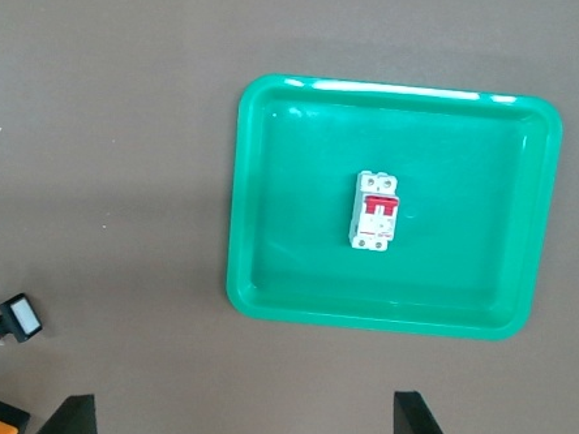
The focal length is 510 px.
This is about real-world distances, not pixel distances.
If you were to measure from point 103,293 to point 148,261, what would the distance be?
0.223 feet

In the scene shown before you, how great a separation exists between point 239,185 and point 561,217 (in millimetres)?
355

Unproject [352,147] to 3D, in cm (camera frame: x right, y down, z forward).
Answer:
(6.8, -7.5, 55.0)

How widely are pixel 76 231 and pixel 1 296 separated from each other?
126mm

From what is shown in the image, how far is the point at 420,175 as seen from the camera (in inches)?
21.82

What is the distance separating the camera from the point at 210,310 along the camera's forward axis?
58.6cm

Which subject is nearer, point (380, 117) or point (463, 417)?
point (380, 117)

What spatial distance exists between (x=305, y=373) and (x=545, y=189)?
0.335m

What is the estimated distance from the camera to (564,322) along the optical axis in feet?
1.904

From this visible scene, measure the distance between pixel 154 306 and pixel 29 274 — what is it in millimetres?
153

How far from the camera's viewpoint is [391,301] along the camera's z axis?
1.898ft

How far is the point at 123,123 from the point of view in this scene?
0.549 metres

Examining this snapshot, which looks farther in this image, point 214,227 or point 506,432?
point 506,432

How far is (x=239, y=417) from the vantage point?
2.002 ft

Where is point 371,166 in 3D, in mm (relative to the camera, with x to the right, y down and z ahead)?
(89, -55, 553)

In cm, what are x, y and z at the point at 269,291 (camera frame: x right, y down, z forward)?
(-2.3, 8.5, 57.7)

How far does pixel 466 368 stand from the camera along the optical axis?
1.943ft

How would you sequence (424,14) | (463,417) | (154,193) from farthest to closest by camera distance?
1. (463,417)
2. (154,193)
3. (424,14)

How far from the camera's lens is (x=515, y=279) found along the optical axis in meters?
0.558

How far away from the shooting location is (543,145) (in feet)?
1.730

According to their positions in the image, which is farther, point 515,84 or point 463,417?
point 463,417

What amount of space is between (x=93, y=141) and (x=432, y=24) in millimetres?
385

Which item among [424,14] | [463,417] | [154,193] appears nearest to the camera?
[424,14]
